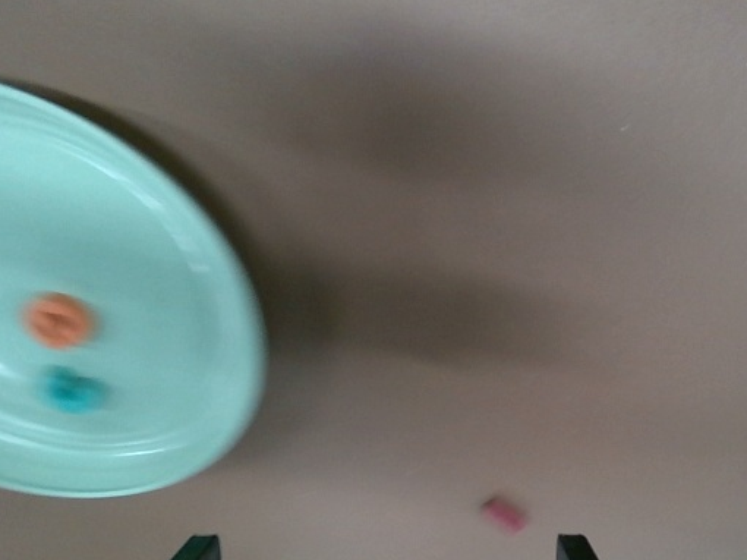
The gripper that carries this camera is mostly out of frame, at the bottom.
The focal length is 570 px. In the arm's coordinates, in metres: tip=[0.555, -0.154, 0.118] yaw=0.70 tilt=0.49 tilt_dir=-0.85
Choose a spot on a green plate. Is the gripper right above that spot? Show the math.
Green plate: pixel (62, 208)
Spot straight below the gripper: (398, 320)
Error right in the image ≈ -0.136 m
Error up in the image ≈ 0.061 m
Image right, in the arm's axes = (cos(yaw), sin(yaw)) = (cos(0.70), sin(0.70)) = (0.765, 0.644)
Image up, in the arm's axes = (-sin(yaw), cos(yaw)) = (-0.644, 0.765)
Move = error right × image right + error up × image up = -0.136 × (0.765, 0.644) + 0.061 × (-0.644, 0.765) = (-0.143, -0.041) m
Goal = tip + move = (0.555, -0.154) + (-0.143, -0.041) = (0.412, -0.195) m
Distance to move = √((-0.143)² + (-0.041)²) = 0.149 m
Lined up (within 0.02 m)? 0.149 ≥ 0.02, so no
